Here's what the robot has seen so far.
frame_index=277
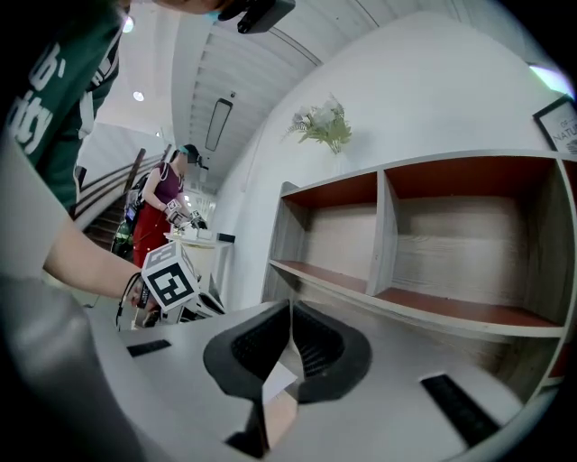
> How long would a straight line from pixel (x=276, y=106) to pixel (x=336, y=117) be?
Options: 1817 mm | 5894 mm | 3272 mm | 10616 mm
1817 mm
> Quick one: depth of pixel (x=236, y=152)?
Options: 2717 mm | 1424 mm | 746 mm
2717 mm
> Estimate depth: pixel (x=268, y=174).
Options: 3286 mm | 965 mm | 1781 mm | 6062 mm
965 mm
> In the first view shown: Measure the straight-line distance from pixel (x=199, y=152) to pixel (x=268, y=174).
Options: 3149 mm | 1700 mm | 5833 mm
3149 mm
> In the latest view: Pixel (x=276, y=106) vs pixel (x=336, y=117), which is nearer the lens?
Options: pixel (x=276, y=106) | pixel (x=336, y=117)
pixel (x=336, y=117)
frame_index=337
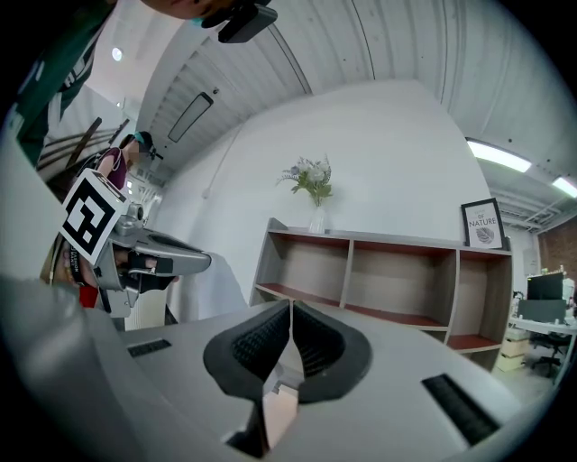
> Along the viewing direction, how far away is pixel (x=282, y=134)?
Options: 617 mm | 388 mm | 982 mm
982 mm
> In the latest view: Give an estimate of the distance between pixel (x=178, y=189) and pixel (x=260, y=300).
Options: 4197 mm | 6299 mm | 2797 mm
2797 mm
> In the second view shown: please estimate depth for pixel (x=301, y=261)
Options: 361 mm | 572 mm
572 mm
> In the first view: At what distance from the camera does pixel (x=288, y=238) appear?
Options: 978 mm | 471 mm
471 mm
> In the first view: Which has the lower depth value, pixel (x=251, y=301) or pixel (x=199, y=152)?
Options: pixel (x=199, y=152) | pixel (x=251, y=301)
pixel (x=251, y=301)
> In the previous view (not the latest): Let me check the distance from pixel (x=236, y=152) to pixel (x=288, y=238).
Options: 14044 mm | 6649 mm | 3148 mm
3148 mm
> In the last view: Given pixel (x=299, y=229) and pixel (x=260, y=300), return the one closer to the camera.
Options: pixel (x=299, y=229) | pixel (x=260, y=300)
pixel (x=260, y=300)
